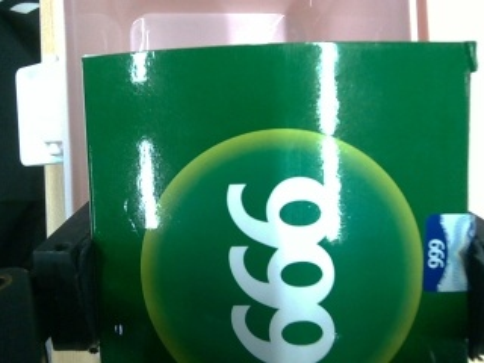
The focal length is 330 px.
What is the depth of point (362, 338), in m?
0.070
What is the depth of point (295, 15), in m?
0.269
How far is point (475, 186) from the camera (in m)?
0.295
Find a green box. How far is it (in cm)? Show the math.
Location: (279, 150)
Edges: (91, 202), (466, 202)
Size in pixels = 466 − 91 = 375 px
Real size ≈ 7.8 cm
Depth = focal length × real size ÷ size in pixels = 330 × 7.8 ÷ 375 = 6.9 cm
